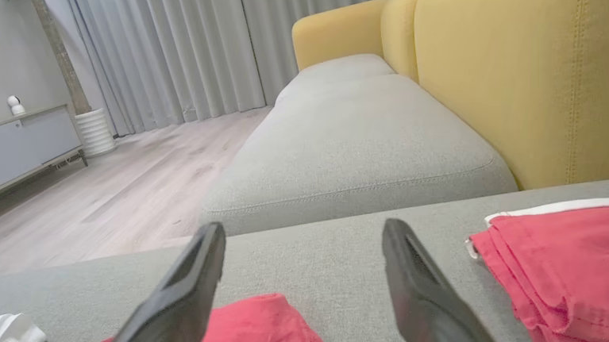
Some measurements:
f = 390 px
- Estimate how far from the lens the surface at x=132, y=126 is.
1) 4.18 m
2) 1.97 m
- 1)
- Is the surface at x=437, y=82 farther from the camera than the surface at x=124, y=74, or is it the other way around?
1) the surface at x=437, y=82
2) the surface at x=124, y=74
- 2)
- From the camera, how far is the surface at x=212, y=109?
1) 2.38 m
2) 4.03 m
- 2)
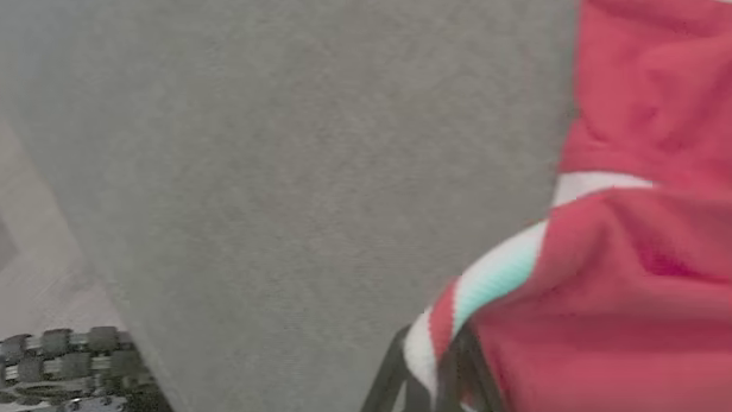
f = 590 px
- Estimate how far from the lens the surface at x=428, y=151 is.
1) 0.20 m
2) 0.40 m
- 1)
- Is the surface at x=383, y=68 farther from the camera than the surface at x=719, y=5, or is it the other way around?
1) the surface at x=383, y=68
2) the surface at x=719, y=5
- 1)
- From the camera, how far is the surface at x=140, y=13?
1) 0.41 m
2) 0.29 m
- 2)
